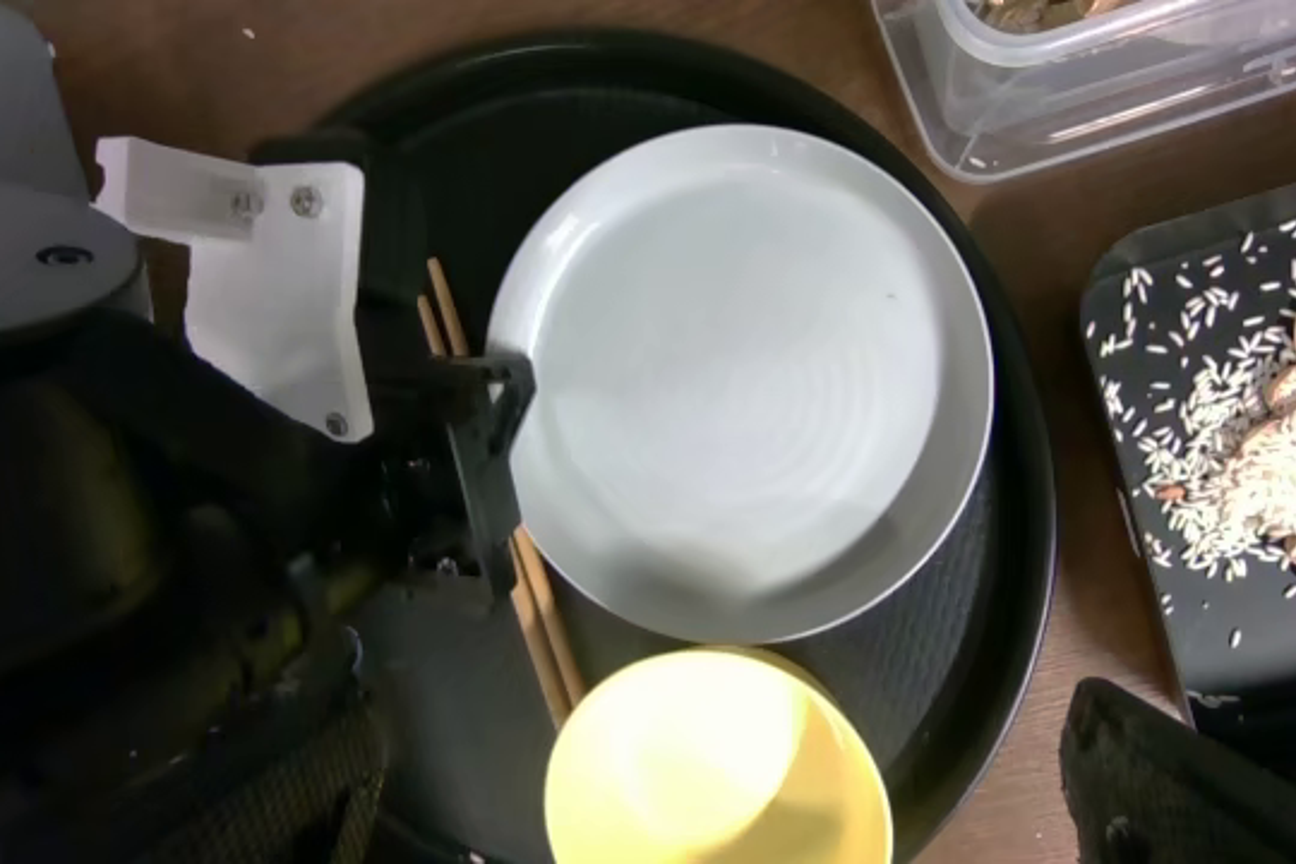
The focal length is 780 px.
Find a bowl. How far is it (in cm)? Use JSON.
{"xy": [711, 764], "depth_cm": 30.2}
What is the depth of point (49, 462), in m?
0.11
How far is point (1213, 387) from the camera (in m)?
0.27
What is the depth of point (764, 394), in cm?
29.5
